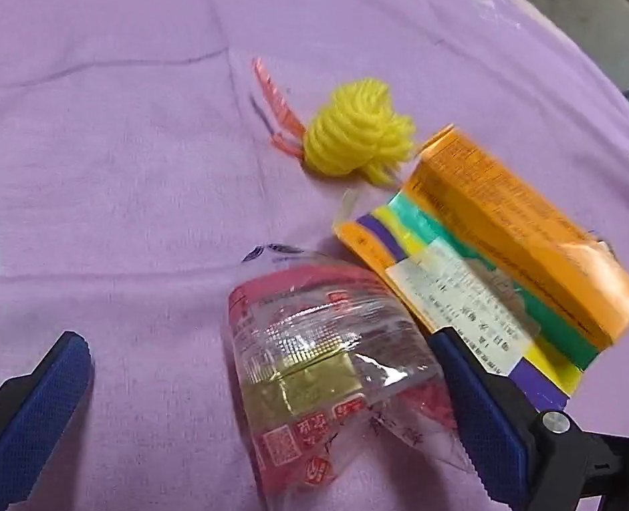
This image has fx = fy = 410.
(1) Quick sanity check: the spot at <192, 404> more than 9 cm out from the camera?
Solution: yes
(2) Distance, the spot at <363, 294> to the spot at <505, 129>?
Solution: roughly 21.2 cm
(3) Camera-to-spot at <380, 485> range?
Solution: roughly 11.8 cm
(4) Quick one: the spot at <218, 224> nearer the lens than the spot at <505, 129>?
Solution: yes
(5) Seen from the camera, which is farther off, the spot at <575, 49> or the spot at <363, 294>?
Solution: the spot at <575, 49>
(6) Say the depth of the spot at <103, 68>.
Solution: roughly 18.2 cm
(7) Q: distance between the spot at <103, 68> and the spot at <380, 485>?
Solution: roughly 23.0 cm
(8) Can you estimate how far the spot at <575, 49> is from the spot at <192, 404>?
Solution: roughly 64.7 cm
